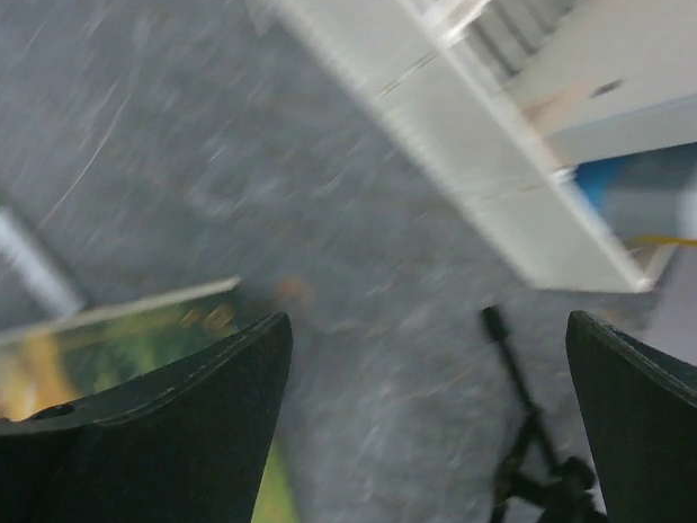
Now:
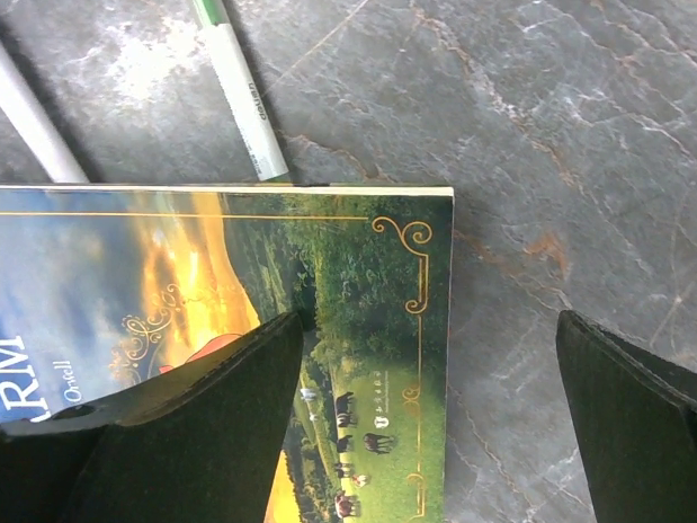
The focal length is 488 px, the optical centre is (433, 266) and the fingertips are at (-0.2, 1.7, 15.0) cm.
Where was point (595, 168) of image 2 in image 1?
[294, 226]
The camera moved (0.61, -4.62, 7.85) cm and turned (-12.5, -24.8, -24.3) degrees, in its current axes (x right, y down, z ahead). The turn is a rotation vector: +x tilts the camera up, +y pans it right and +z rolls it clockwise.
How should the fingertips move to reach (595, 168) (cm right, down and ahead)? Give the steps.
In image 1: (294, 226)
Lens distortion: small
Without the rotation = (294, 226) rotated by (12.5, 24.8, 24.3) degrees = (556, 108)
Shift in y = 108 - 168 = -60 px
Pixels from centre = 108 - 266 = -158 px
Depth = (focal length * move down - pixels from centre * move ahead) / shift = (488 * (-4.62) - (-158) * 7.85) / (-60) = (-2254.56 - (-1240.3)) / (-60) = -1014.26 / (-60) = 16.9 cm
Right of the camera = (x - centre x) * depth / focal length = (595 - 433) * 16.9 / 488 = 5.6 cm
Down from the camera = (y - centre y) * depth / focal length = (168 - 266) * 16.9 / 488 = -3.4 cm
From the fingertips = (right, down, depth) - fingertips = (5.6, -3.4, 16.9) - (-0.2, 1.7, 15.0) = (5.8, -5.1, 1.9) cm
If I closed now, would that point be between the fingertips? no
